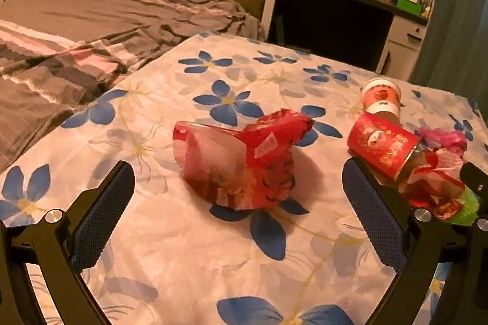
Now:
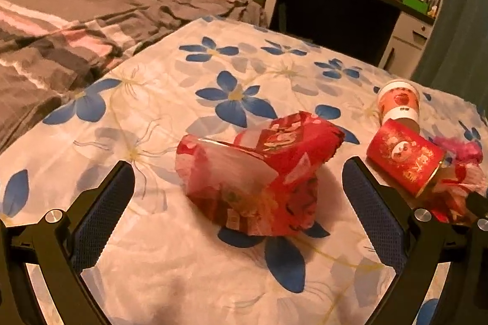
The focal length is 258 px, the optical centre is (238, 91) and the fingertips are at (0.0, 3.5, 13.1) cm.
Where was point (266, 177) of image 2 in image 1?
[243, 155]
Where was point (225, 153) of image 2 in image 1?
[210, 135]
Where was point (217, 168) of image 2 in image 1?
[206, 151]
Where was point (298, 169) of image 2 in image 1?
[266, 145]
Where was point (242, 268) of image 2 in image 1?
[229, 238]
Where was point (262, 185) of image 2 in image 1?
[242, 164]
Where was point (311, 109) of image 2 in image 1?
[297, 109]
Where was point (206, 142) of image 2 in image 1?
[195, 126]
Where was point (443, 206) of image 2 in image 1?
[422, 193]
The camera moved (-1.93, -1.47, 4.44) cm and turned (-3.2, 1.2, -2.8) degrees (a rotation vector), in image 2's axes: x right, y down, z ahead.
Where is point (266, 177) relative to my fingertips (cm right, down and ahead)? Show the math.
In image 1: (243, 155)
Lens distortion: too large to triangulate
Estimated depth: about 14.2 cm
Right of the camera: about 1.6 cm
Down from the camera: about 5.0 cm
Offset = (right, down, depth) - fingertips = (1.6, 5.0, 14.2) - (0.0, 3.5, 13.1) = (1.6, 1.5, 1.1) cm
Between the fingers? maybe
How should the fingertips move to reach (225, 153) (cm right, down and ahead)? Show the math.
In image 1: (210, 135)
Lens distortion: small
Without the rotation = (210, 135) rotated by (3.2, -1.2, 2.8) degrees = (203, 119)
Parallax in y = 119 - 153 = -34 px
Pixels from centre = 119 - 91 = 28 px
Depth = (focal length * move down - pixels from centre * move ahead) / parallax = (258 * (-1.47) - 28 * 4.44) / (-34) = (-379.26 - 124.32) / (-34) = -503.58 / (-34) = 14.8 cm
Right of the camera = (x - centre x) * depth / focal length = (225 - 238) * 14.8 / 258 = -0.7 cm
Down from the camera = (y - centre y) * depth / focal length = (153 - 91) * 14.8 / 258 = 3.6 cm
Offset = (right, down, depth) - fingertips = (-0.7, 3.6, 14.8) - (0.0, 3.5, 13.1) = (-0.7, 0.1, 1.7) cm
Between the fingers? no
